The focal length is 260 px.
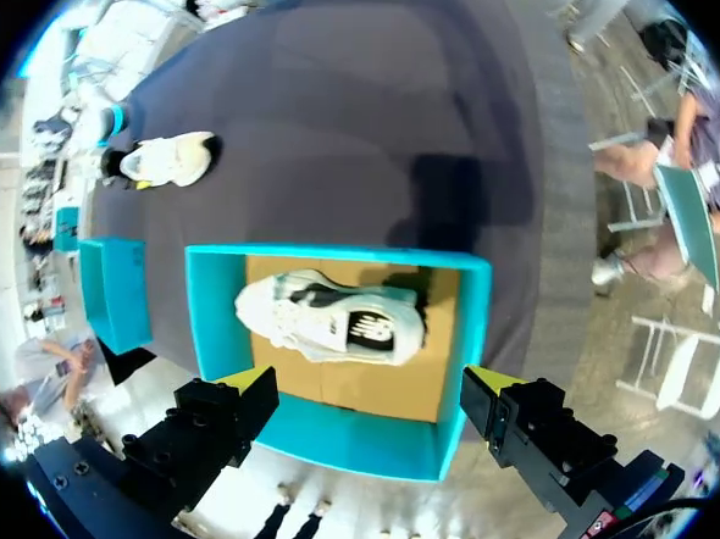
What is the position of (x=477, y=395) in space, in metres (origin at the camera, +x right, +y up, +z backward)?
(0.048, -0.052, -0.089)

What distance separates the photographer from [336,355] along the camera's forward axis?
0.305 metres

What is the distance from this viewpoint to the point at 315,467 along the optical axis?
57.15 inches

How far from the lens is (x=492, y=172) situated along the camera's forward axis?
32.5 cm

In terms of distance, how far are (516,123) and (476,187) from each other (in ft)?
0.455

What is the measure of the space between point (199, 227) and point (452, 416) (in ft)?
1.829

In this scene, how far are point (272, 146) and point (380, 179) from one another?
0.205 meters

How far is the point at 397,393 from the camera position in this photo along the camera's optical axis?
15.42 inches

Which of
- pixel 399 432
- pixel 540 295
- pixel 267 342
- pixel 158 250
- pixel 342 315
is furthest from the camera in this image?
pixel 158 250

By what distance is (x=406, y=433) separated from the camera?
14.09 inches

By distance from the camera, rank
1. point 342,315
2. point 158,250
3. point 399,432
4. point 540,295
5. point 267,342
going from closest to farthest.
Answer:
1. point 342,315
2. point 540,295
3. point 399,432
4. point 267,342
5. point 158,250

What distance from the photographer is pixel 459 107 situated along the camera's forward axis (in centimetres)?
32.3

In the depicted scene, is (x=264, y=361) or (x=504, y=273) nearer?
(x=504, y=273)

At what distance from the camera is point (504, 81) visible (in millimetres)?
296

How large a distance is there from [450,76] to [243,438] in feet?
1.611

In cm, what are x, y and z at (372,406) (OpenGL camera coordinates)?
(2.0, -23.9, -40.5)

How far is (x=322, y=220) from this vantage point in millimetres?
393

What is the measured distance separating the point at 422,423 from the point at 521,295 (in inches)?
10.65

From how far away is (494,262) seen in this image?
33.8 centimetres

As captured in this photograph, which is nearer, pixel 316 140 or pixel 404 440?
pixel 404 440

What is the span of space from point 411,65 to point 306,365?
553 mm

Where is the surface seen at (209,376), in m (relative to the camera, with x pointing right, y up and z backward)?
(-0.240, -0.167, -0.333)
